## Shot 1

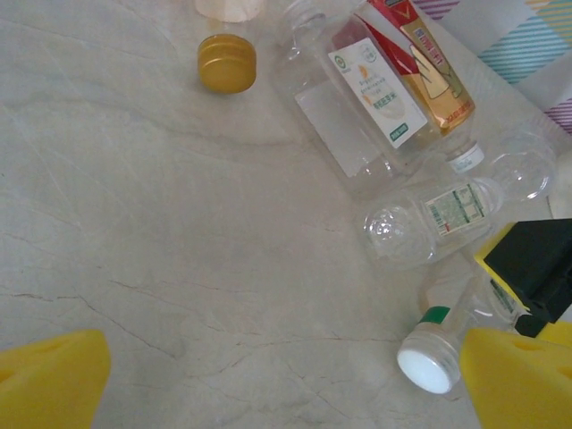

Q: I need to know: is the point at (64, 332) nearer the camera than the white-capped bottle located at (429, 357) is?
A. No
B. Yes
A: B.
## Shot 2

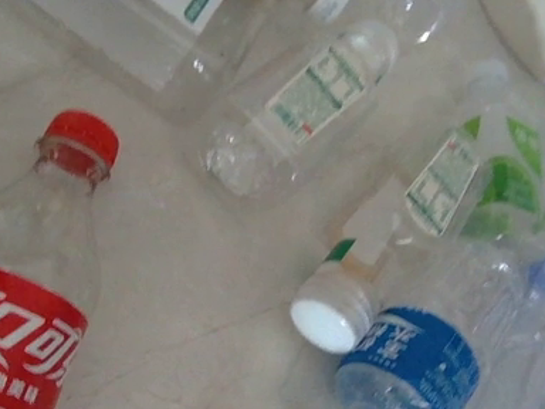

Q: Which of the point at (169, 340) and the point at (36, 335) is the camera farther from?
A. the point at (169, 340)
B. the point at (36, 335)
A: A.
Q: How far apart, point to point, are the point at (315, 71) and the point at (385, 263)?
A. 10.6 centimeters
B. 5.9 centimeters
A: A.
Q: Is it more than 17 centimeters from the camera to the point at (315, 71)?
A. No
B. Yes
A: B.
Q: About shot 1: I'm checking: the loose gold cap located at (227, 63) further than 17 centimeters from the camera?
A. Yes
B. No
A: A.
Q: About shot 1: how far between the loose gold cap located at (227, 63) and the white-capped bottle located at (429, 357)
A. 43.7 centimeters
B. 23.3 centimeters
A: B.
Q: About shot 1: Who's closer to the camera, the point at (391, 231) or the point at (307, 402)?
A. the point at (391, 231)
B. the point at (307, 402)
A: B.
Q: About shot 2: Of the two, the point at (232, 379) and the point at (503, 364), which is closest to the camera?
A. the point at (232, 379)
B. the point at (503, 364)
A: A.
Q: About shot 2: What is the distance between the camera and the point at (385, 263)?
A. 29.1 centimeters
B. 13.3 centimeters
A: A.
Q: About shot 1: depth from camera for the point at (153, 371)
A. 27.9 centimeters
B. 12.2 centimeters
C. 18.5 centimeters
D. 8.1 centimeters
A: C.
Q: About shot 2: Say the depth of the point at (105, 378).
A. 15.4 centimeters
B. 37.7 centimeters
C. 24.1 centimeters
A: C.
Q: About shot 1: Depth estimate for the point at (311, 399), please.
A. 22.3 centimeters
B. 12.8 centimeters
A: A.
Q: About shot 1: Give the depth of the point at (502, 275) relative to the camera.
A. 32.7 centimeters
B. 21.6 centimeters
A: B.
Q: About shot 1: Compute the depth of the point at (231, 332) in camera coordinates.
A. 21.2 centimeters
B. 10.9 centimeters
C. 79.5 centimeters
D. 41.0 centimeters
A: A.
